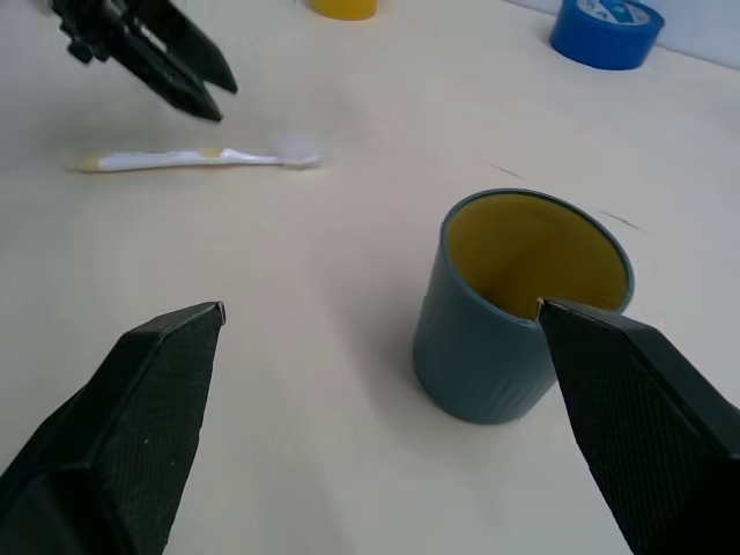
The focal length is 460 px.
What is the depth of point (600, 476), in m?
0.08
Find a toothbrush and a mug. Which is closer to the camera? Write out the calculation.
Toothbrush: pixel (98, 162), depth ≈ 33.0 cm
Mug: pixel (569, 259), depth ≈ 21.2 cm
Comparison: 21.2 < 33.0
Closer to the camera: mug
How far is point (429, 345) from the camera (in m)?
0.22
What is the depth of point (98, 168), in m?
0.33
